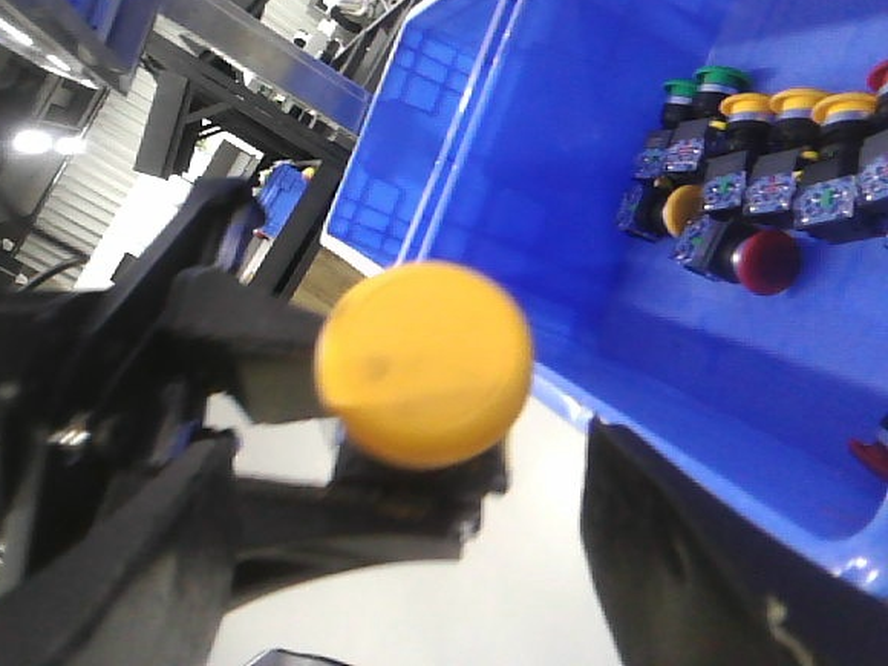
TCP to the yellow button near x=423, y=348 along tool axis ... 21 millimetres.
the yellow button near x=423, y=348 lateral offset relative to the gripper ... Right by 2 millimetres.
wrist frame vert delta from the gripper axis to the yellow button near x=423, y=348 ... Up by 14 millimetres.
